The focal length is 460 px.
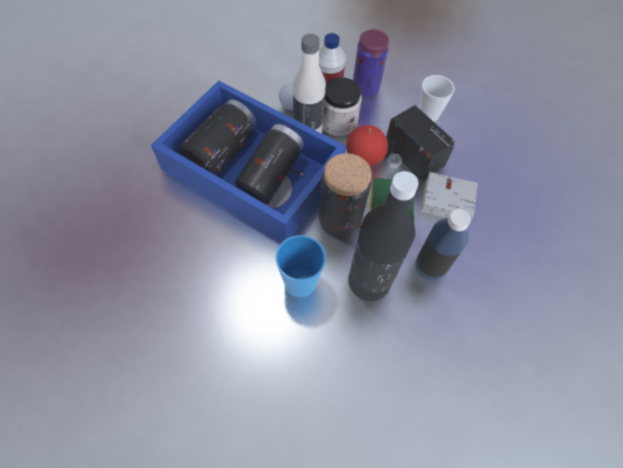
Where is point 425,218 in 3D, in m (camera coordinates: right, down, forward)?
(0.215, -0.029, 0.876)

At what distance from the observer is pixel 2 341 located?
0.74 m

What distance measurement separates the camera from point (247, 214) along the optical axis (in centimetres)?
83.6

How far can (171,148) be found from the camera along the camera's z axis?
88.5cm

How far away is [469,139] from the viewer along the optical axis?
0.97 metres

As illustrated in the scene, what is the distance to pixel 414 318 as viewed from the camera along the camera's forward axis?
0.78 meters

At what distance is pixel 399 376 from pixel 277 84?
66.6cm

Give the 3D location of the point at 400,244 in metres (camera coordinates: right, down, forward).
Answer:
(0.119, 0.014, 0.623)

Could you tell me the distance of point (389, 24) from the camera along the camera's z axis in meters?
1.14

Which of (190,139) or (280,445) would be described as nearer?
(280,445)

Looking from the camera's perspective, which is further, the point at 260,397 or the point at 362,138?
the point at 362,138

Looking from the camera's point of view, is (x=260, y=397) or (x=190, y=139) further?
(x=190, y=139)

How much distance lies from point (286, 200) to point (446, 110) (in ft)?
1.37

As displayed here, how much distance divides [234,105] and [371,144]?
273 mm

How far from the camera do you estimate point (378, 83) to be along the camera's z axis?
0.99 meters

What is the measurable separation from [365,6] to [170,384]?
3.259 ft

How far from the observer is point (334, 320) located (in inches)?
30.52

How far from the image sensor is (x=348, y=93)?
2.935ft

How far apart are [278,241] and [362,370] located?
269 mm

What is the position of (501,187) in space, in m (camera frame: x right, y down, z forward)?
(0.374, -0.093, 0.915)

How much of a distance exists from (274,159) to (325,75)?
241mm
